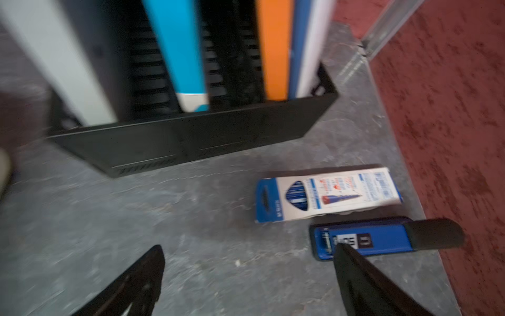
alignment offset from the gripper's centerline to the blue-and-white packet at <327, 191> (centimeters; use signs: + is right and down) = [9.4, 4.6]
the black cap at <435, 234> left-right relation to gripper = right
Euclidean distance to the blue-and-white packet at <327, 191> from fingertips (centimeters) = 15.5
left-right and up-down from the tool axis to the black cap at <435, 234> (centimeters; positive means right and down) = [19.1, 6.1]
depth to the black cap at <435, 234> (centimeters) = 18.2
